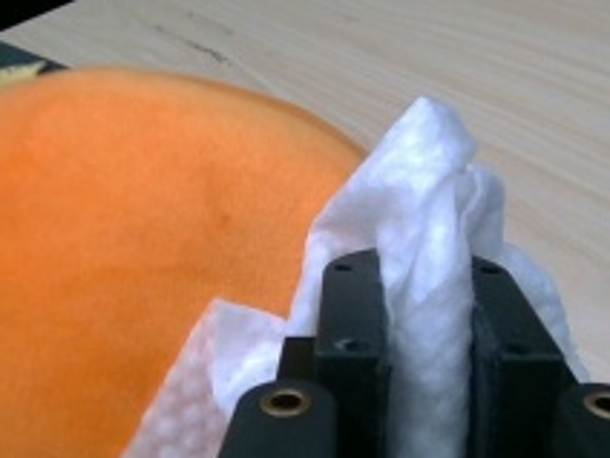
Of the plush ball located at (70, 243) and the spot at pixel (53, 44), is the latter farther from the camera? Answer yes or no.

yes

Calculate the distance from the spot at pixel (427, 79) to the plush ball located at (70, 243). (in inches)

roughly 9.7 inches

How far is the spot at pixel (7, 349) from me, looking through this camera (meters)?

roughly 0.118 meters

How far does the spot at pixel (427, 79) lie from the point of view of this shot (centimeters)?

roughly 32.7 centimeters

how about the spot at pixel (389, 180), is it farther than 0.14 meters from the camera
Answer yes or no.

no

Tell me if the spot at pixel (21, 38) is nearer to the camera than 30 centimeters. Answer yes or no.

no

